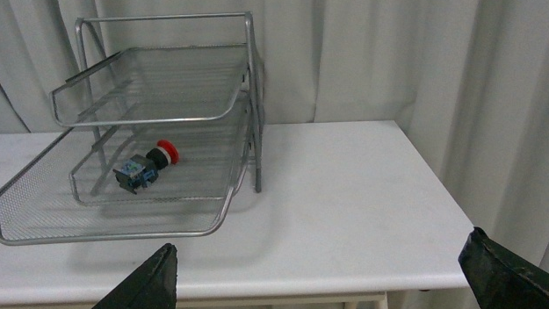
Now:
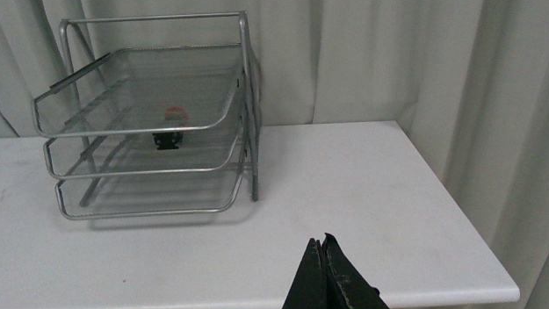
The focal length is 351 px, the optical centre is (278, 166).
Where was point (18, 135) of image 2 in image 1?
[29, 131]
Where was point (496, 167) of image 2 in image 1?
[492, 165]
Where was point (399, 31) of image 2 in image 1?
[398, 32]
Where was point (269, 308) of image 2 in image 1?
[272, 288]
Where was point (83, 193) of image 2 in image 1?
[94, 183]
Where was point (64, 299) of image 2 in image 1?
[77, 279]
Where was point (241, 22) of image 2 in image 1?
[247, 22]
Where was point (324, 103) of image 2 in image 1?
[325, 101]
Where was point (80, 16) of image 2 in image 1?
[93, 15]
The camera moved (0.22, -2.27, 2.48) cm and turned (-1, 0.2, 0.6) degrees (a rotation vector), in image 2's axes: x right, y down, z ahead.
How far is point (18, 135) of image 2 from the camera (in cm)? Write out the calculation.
Same point in image 1: (29, 131)
Lens distortion: small
With the camera's turn undone = (29, 131) rotated by (1, -0.2, -0.6) degrees = (26, 127)
Parallax in x = 26 − 18 = 8 px, too small to triangulate
Depth by eye ≈ 79.3 cm
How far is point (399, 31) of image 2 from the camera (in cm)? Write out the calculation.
Same point in image 1: (398, 32)
Lens distortion: small
With the camera's turn undone = (398, 32) rotated by (1, -0.2, -0.6) degrees = (396, 24)
Parallax in y = 24 − 31 = -7 px, too small to triangulate
Depth by eye ≈ 67.3 cm
